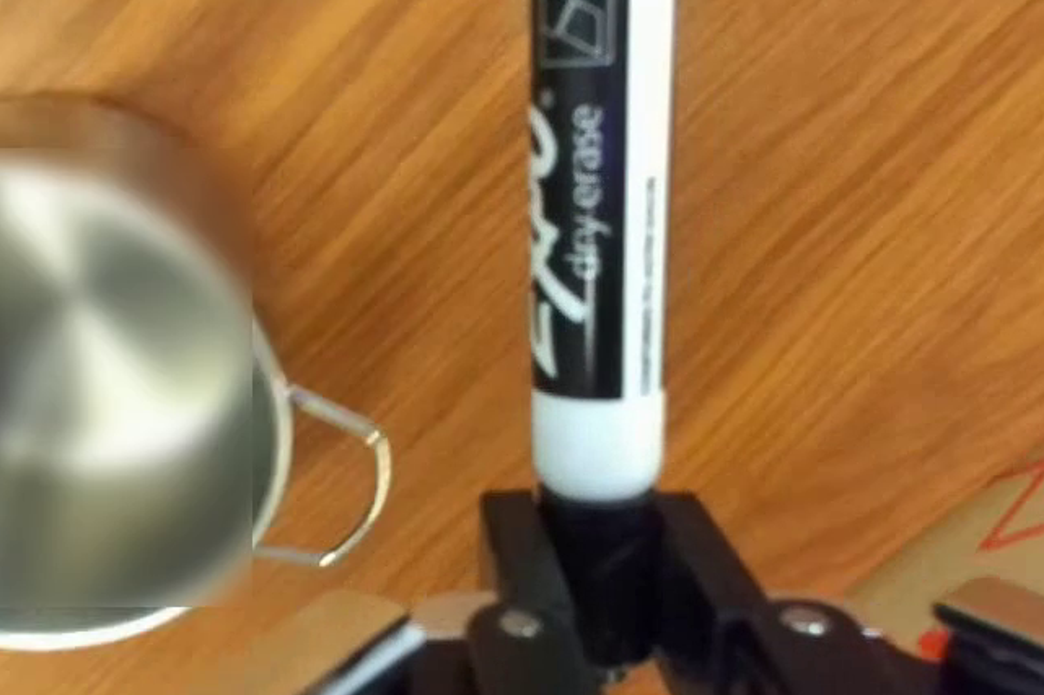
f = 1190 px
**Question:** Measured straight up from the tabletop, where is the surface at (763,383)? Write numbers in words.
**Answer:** Zero inches.

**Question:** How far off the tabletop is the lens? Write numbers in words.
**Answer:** Ten inches.

